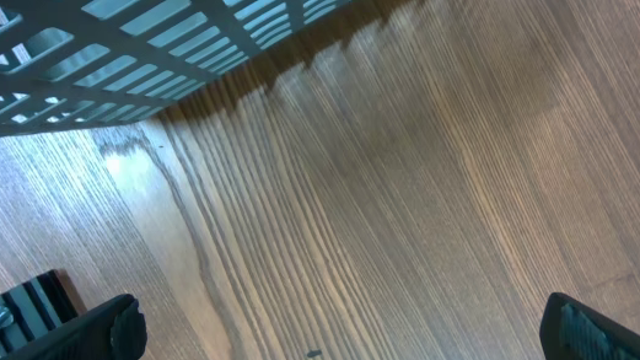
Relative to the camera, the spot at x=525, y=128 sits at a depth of 33.4 centimeters.
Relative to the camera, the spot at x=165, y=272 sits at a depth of 35.3 centimeters.
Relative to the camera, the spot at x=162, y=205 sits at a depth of 35.0 centimeters.
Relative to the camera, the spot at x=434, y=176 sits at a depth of 33.9 centimeters.
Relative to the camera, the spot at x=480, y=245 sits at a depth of 34.0 centimeters.
